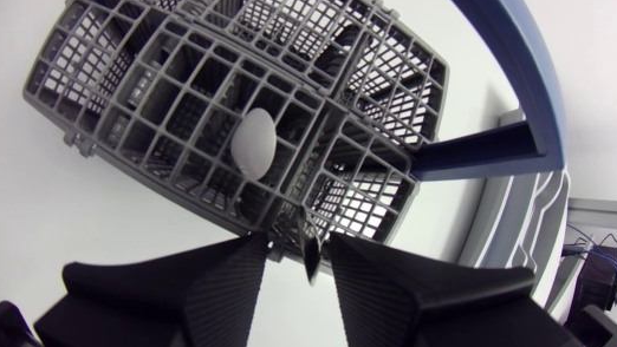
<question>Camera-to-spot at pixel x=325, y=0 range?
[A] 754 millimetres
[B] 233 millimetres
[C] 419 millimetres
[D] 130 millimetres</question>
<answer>[D]</answer>
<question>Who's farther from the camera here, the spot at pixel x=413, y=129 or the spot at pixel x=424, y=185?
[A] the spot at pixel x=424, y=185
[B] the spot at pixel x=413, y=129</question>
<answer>[A]</answer>
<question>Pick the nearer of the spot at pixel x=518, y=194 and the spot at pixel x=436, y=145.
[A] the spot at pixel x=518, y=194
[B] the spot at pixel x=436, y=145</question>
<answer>[B]</answer>
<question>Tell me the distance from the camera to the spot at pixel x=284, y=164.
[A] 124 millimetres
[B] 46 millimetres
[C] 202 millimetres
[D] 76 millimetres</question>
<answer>[A]</answer>
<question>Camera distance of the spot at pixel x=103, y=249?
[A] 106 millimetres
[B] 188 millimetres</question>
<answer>[B]</answer>
